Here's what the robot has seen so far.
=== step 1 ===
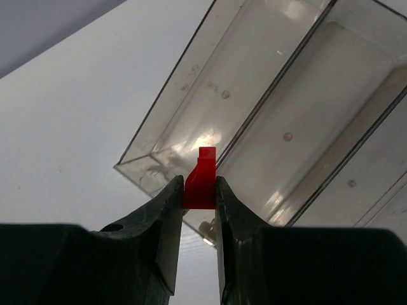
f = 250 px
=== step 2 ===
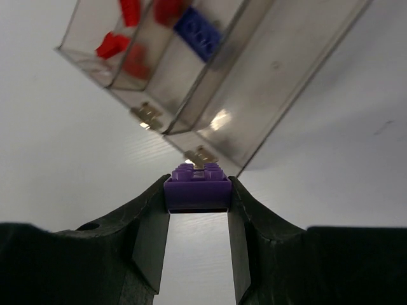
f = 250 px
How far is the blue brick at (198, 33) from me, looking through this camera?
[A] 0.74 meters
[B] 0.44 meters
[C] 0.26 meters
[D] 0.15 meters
[C]
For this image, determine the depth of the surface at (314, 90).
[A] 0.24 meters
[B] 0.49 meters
[A]
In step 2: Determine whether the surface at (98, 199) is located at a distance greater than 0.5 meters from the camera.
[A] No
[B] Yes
[A]
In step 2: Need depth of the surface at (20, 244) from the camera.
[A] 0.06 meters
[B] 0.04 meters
[B]
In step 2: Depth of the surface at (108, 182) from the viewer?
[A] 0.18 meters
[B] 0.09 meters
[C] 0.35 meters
[C]
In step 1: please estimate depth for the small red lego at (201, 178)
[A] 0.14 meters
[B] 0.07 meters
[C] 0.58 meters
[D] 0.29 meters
[A]
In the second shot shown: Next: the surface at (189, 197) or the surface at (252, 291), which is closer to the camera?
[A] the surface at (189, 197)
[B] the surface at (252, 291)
[B]
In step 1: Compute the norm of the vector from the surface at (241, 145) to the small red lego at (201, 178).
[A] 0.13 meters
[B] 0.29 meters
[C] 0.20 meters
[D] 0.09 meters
[A]
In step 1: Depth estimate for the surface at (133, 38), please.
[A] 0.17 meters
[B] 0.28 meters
[B]
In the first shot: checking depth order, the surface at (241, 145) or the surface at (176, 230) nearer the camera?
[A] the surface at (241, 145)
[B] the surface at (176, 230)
[B]
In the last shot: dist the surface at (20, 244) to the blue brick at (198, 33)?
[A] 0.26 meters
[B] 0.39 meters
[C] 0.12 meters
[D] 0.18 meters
[A]
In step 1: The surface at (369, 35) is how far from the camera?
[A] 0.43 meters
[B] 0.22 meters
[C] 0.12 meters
[B]
